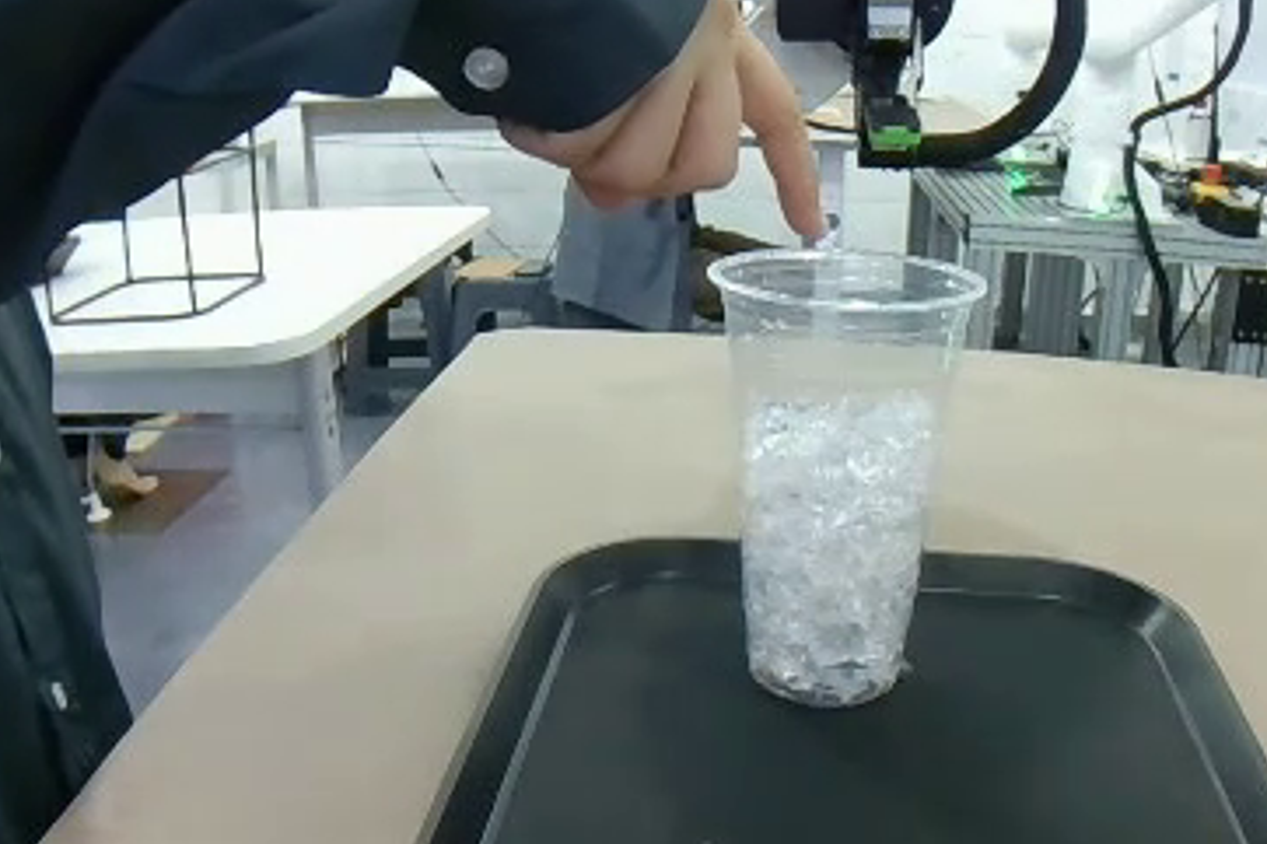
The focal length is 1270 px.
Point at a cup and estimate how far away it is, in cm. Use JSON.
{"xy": [848, 341], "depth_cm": 37.5}
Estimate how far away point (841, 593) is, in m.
0.422
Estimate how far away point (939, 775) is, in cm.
41.2
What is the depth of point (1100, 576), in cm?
52.1
